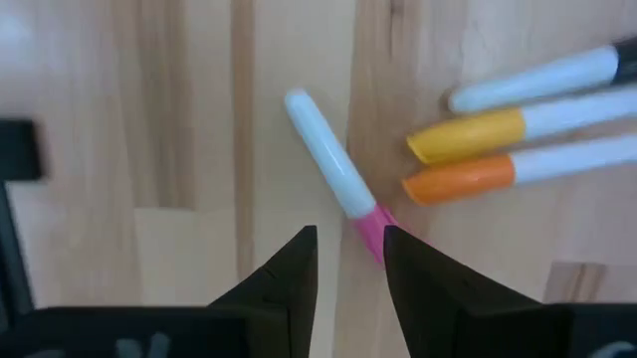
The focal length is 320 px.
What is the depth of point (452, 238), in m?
0.135
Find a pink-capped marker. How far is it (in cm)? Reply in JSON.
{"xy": [333, 173], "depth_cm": 12.1}
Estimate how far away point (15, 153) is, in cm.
12.8
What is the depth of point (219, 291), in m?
0.147
